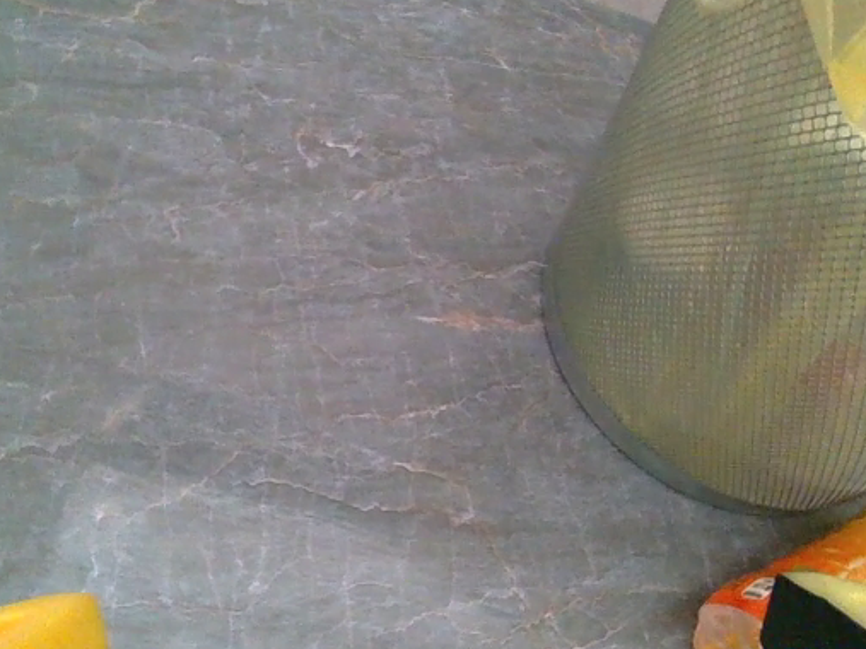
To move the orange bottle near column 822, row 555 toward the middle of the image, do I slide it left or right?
left

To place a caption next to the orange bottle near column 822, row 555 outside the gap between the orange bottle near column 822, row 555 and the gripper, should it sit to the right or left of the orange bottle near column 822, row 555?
right

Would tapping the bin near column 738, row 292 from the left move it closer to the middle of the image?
no

